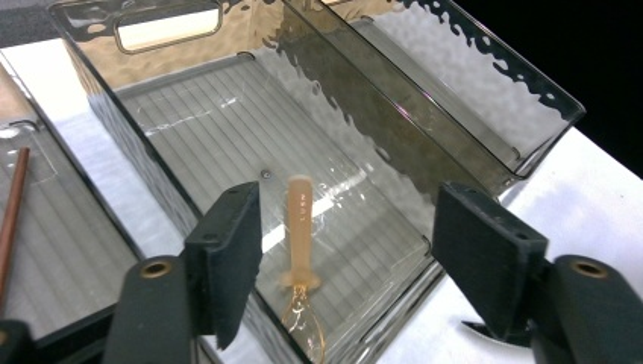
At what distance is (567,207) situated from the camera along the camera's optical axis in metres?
0.337

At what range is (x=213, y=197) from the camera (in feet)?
0.774

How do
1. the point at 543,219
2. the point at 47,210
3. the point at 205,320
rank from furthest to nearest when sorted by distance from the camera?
the point at 543,219 → the point at 47,210 → the point at 205,320

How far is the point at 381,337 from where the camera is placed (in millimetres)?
217

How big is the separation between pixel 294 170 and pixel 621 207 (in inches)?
14.42

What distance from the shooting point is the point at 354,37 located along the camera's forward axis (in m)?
0.265

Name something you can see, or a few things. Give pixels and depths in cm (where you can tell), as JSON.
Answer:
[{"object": "thin reddish-brown stick", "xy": [12, 211]}, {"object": "pale wooden spoon", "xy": [301, 228], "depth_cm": 23.7}]

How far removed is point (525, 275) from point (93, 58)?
280 millimetres

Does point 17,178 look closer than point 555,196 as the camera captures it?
Yes

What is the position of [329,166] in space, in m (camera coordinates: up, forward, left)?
(0.013, 0.281, -0.009)

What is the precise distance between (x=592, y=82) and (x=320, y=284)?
1.900 ft

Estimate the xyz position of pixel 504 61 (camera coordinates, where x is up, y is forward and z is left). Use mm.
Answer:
(122, 331, -187)

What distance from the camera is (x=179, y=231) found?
0.705 feet

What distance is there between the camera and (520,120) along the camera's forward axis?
34.4 centimetres

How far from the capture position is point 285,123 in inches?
11.52

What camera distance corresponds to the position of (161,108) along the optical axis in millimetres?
266

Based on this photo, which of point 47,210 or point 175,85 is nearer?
point 47,210

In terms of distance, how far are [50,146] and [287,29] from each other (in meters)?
0.198
